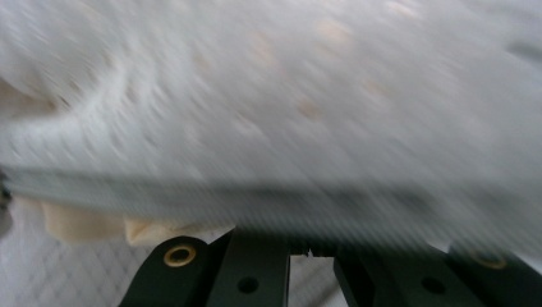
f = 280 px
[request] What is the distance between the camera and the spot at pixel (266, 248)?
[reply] approximately 6.0 centimetres
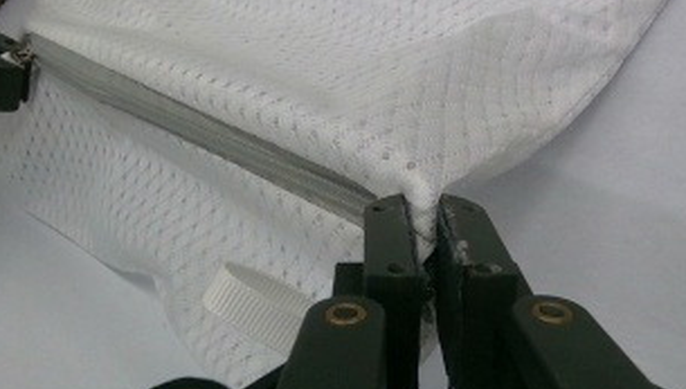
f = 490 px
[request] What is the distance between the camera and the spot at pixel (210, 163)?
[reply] approximately 18.5 centimetres
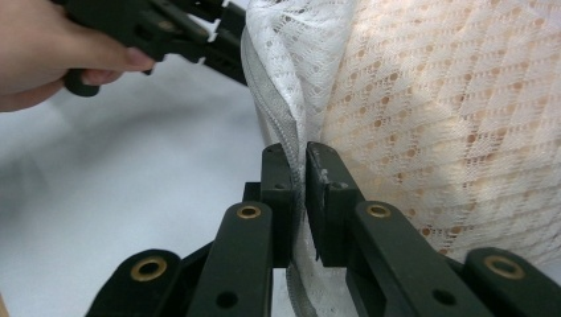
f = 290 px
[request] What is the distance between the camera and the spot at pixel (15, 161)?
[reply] approximately 28.0 centimetres
